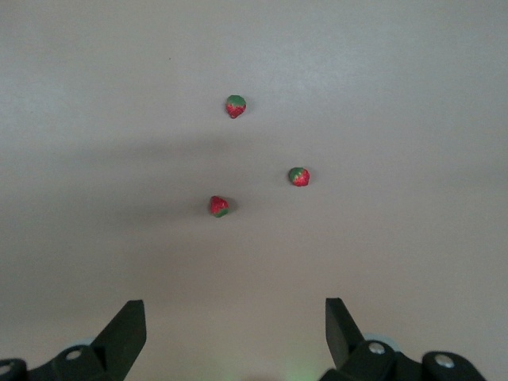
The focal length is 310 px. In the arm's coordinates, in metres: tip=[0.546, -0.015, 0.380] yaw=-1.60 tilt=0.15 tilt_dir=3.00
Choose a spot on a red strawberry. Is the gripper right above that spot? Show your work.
Red strawberry: at (219, 206)
Going straight down, the gripper lands at: (251, 167)
Error right in the image ≈ -0.054 m
Error up in the image ≈ -0.063 m
Image right, in the arm's axes = (cos(yaw), sin(yaw)) = (cos(-1.60), sin(-1.60)) = (-0.029, -1.000)
Image up, in the arm's axes = (-sin(yaw), cos(yaw)) = (1.000, -0.029)
Move = error right × image right + error up × image up = -0.054 × (-0.029, -1.000) + (-0.063) × (1.000, -0.029) = (-0.061, 0.056) m
Target = tip + move = (0.546, -0.015) + (-0.061, 0.056) = (0.485, 0.041) m
Length of the move = √((-0.061)² + 0.056²) = 0.083 m
Lined up (within 0.02 m)? 0.083 ≥ 0.02, so no
